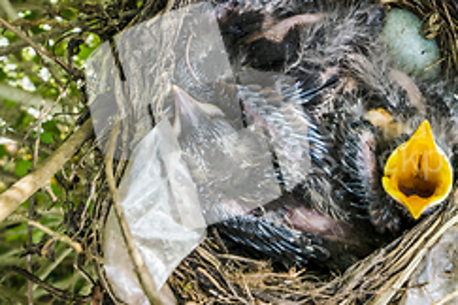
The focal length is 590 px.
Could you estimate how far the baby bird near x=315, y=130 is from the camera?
approx. 0.214m
